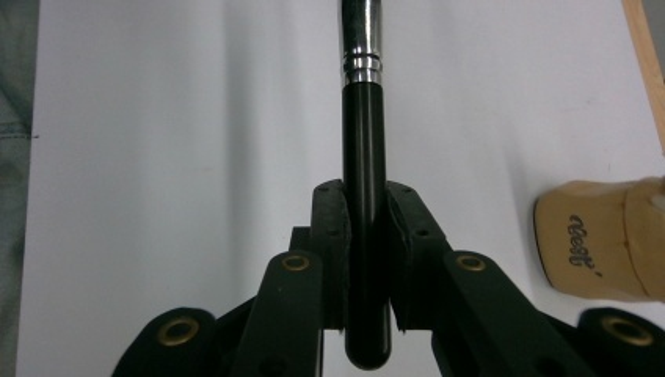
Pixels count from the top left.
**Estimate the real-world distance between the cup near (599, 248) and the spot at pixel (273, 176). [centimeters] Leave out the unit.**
20.2

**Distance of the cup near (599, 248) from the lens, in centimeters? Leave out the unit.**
20.7

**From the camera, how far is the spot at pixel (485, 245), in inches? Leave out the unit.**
9.1

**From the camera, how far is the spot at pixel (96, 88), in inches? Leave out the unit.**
6.4

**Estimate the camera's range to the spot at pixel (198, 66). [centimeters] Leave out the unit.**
18.2

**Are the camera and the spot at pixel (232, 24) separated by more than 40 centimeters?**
no

